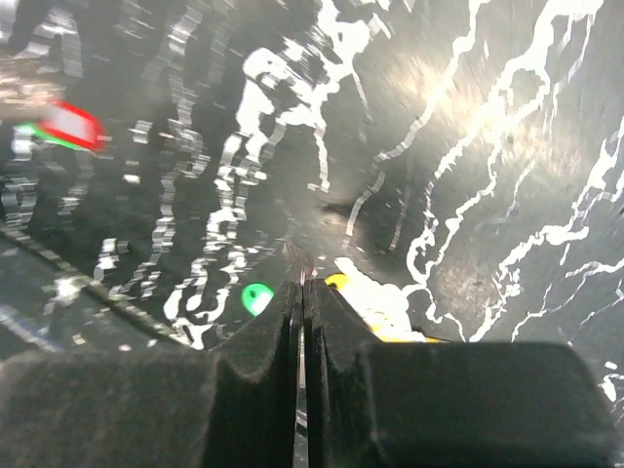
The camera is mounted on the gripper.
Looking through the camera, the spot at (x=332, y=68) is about 22.0 cm away.
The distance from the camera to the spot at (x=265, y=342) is 8.5 cm.
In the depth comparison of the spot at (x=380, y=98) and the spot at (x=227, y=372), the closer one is the spot at (x=227, y=372).
